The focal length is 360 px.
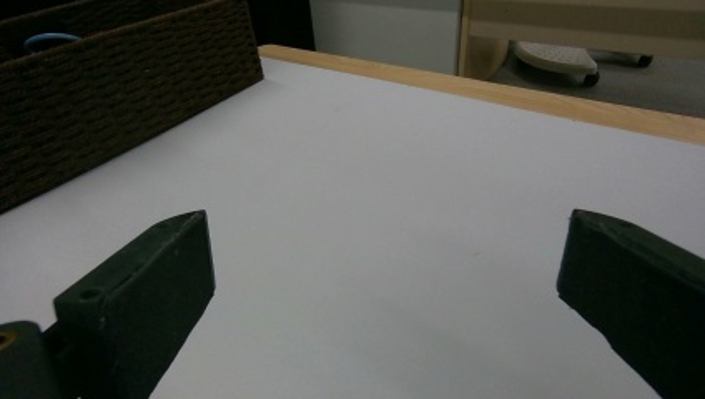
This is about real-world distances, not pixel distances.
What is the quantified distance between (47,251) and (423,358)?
0.326m

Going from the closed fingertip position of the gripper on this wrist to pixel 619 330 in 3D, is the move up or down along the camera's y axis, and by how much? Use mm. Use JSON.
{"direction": "down", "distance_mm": 20}

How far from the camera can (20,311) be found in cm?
26.6

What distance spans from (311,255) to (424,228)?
9.0 cm

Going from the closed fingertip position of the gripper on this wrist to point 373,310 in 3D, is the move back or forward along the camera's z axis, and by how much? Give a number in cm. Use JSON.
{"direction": "forward", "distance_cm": 12.4}

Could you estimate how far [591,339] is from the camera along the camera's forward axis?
205 millimetres

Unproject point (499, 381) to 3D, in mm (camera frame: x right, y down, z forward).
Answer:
(80, 99, 194)

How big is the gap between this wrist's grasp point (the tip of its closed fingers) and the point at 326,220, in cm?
19.5

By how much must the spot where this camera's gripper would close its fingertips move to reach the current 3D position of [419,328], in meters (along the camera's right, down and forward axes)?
(0.033, 0.073, 0.110)

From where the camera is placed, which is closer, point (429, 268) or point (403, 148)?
point (429, 268)

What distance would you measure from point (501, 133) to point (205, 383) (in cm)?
33.7

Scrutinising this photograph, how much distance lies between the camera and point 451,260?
259 millimetres

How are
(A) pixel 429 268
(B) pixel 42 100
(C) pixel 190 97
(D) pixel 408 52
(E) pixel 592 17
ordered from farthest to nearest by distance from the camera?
1. (D) pixel 408 52
2. (E) pixel 592 17
3. (C) pixel 190 97
4. (B) pixel 42 100
5. (A) pixel 429 268

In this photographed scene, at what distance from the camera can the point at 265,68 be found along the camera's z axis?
0.584 m

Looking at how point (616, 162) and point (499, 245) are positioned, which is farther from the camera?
point (616, 162)

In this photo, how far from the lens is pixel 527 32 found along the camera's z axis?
4.224 feet

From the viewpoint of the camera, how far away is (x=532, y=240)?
0.264 meters

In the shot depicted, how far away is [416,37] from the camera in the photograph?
4.884 feet

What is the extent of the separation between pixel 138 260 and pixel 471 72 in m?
1.677

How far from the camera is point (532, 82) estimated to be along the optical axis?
5.564 feet

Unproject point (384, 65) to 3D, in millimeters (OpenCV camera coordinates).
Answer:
(53, -215, 582)

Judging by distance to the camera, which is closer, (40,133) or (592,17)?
(40,133)

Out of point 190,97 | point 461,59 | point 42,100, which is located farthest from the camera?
point 461,59

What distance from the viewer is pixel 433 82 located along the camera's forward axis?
1.683 feet

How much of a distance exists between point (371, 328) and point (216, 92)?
401 millimetres

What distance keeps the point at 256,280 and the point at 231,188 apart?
12.1 cm

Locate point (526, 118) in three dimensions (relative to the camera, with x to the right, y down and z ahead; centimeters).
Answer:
(18.7, -8.6, 38.7)
